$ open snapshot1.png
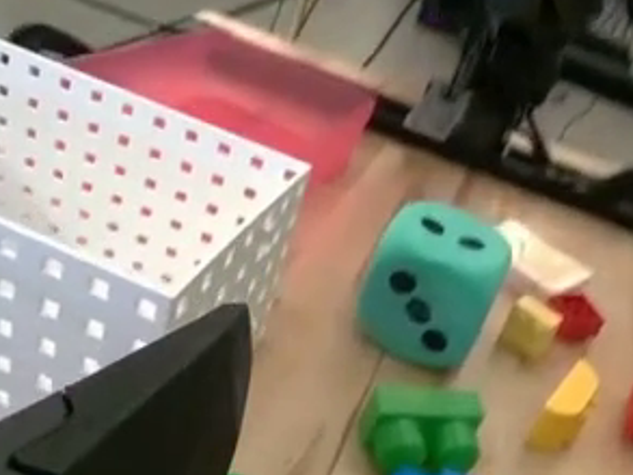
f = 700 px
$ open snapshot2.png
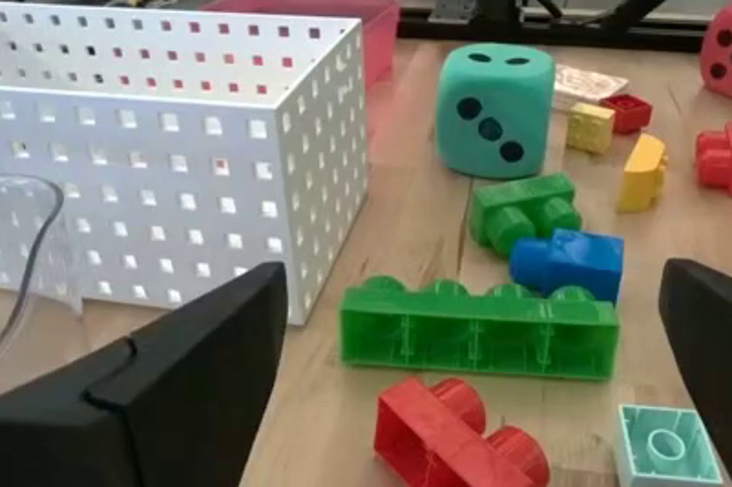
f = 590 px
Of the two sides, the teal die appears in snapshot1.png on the right.
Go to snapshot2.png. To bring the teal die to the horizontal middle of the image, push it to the left.
